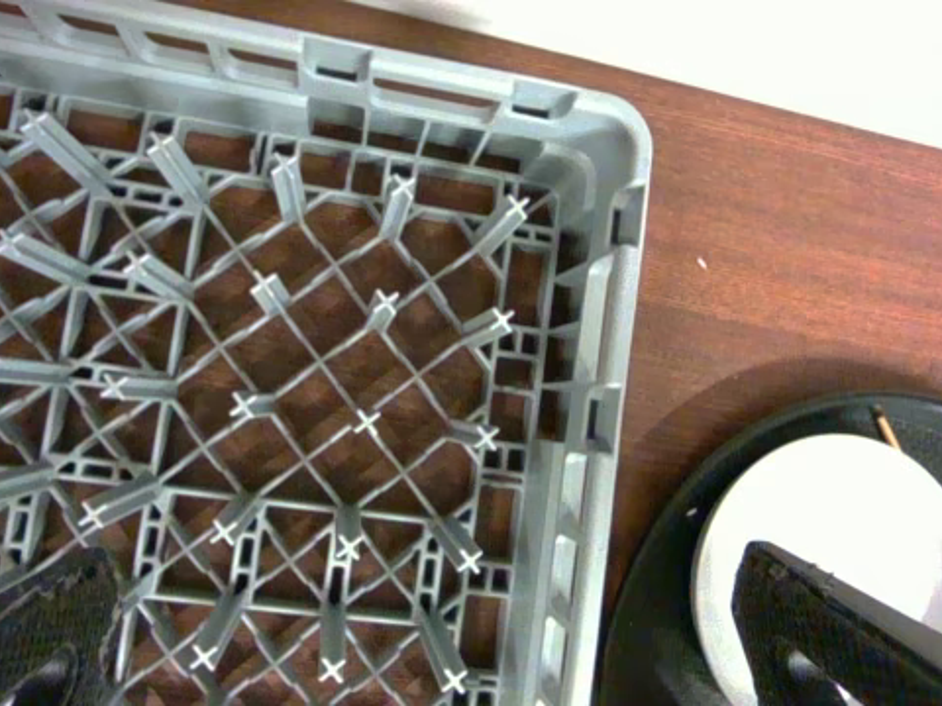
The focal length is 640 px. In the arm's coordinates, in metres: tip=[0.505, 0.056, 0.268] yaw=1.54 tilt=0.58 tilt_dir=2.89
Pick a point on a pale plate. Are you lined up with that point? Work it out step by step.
Pale plate: at (837, 499)
Spot straight below the gripper: (361, 463)
Offset right in the picture ≈ 0.294 m
Offset up in the picture ≈ -0.022 m
Picture right, in the arm's axes = (cos(yaw), sin(yaw)) = (cos(1.54), sin(1.54)) = (0.031, 1.000)
Picture up, in the arm's axes = (-sin(yaw), cos(yaw)) = (-1.000, 0.031)
Move = offset right × picture right + offset up × picture up = 0.294 × (0.031, 1.000) + (-0.022) × (-1.000, 0.031) = (0.031, 0.293) m
Target = tip + move = (0.505, 0.056) + (0.031, 0.293) = (0.536, 0.349) m
Length of the move = √(0.031² + 0.293²) = 0.295 m
Lined up (within 0.02 m)? 0.295 ≥ 0.02, so no
